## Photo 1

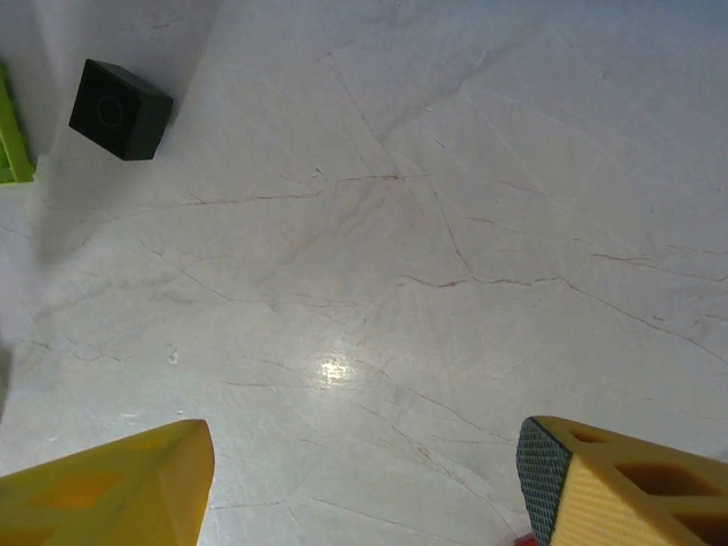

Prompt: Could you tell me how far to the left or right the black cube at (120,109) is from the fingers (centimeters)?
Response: Left by 10.5cm

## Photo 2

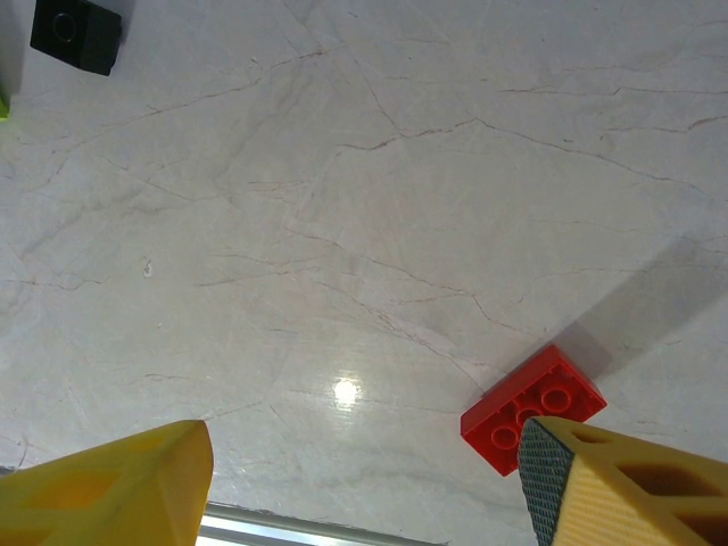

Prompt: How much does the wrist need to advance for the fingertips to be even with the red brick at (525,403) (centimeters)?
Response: Roughly 10.0cm

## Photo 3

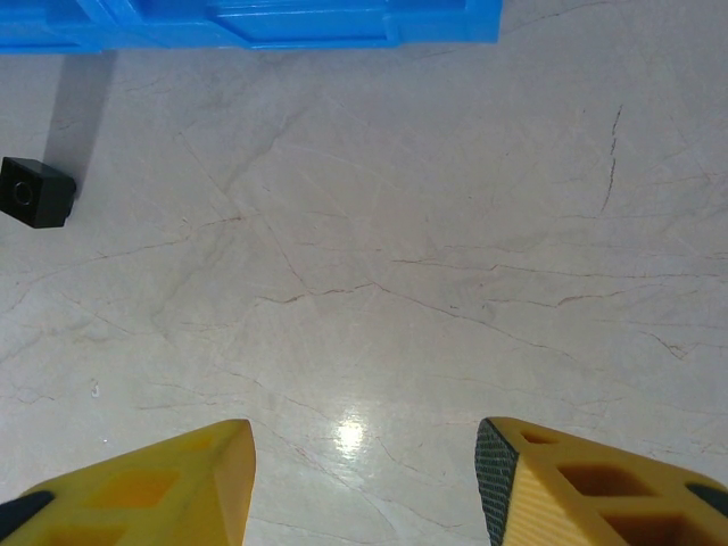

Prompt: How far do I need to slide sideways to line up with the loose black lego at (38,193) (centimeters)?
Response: Left by 18.3cm

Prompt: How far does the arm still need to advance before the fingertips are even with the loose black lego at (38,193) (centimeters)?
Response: Roughly 17.5cm

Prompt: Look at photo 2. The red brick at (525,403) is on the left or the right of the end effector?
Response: Right

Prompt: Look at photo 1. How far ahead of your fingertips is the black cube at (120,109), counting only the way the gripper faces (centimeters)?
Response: Roughly 13.5cm

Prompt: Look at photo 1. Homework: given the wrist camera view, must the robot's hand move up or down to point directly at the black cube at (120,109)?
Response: Up

